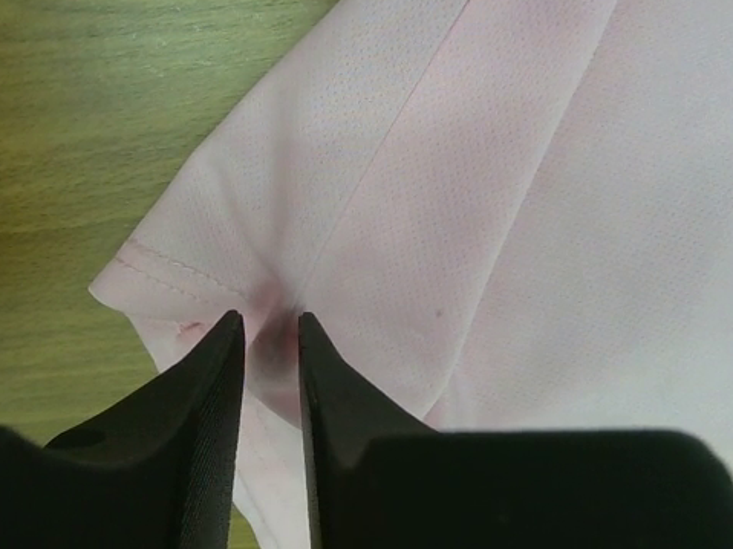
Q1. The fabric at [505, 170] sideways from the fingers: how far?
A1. right: 60 mm

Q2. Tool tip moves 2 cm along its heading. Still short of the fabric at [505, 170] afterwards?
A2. yes

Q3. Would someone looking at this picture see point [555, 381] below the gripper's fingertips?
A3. yes

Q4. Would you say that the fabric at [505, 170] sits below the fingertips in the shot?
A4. no

